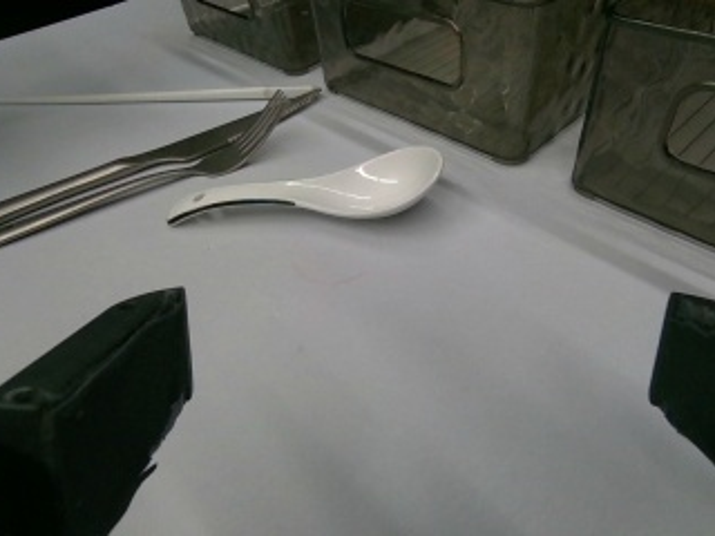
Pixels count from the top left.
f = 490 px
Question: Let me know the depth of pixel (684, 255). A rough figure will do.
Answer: I'd estimate 184 millimetres.

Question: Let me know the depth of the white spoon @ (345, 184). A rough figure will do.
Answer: I'd estimate 225 millimetres.

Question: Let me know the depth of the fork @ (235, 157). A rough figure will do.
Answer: I'd estimate 267 millimetres.

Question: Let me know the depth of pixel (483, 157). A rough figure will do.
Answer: I'd estimate 243 millimetres.

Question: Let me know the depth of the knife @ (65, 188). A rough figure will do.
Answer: I'd estimate 261 millimetres.

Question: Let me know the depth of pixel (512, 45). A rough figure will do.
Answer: I'd estimate 200 millimetres.

